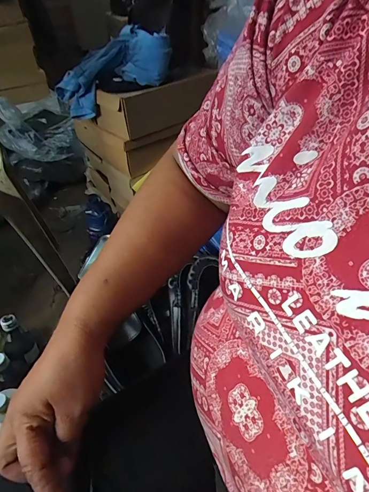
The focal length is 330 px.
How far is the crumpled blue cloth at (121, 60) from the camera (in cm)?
85.5
